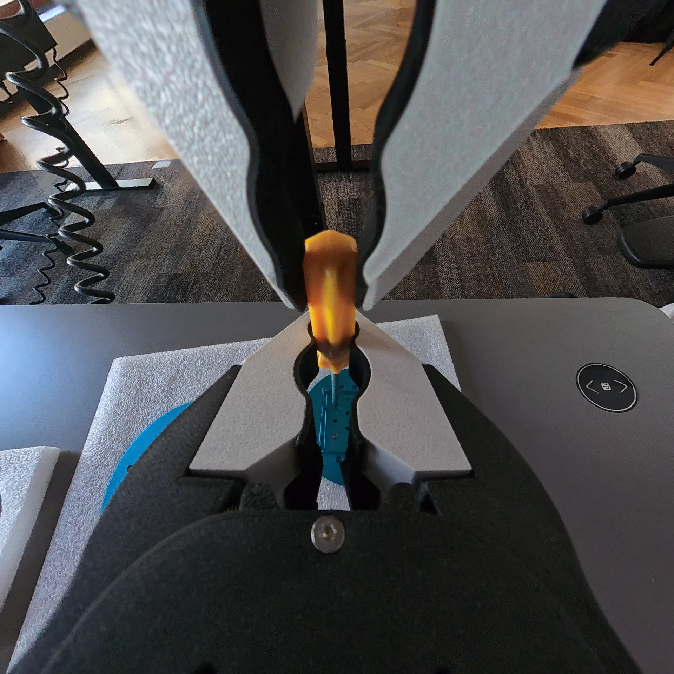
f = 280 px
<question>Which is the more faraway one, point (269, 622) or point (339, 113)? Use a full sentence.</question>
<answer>Between point (339, 113) and point (269, 622), the one that lies farther from the camera is point (339, 113).</answer>
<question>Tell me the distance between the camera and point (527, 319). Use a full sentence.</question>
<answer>The camera depth at point (527, 319) is 22.5 cm.</answer>
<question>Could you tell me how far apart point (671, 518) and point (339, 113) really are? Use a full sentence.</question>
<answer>The distance from point (671, 518) to point (339, 113) is 162.9 cm.</answer>
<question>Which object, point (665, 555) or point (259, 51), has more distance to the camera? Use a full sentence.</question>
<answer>Of point (665, 555) and point (259, 51), the more remote from the camera is point (665, 555).</answer>
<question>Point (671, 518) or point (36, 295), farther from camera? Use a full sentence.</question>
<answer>Of the two, point (671, 518) and point (36, 295), the farther is point (36, 295).</answer>
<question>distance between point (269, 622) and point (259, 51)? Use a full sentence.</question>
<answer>Point (259, 51) lies at a distance from point (269, 622) of about 8.7 cm.</answer>
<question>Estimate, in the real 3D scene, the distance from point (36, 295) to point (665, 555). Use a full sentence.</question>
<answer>The distance from point (36, 295) to point (665, 555) is 199.0 cm.</answer>
